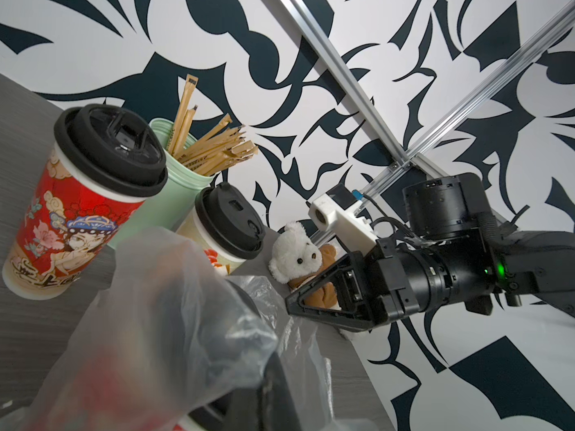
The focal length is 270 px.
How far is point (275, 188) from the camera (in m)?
0.804
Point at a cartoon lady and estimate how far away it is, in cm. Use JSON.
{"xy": [88, 232], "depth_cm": 22.6}
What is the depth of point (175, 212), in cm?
36.7
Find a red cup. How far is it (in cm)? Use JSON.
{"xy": [104, 173], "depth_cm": 19.4}
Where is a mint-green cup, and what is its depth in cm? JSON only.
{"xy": [164, 210], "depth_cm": 35.6}
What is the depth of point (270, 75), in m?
0.601
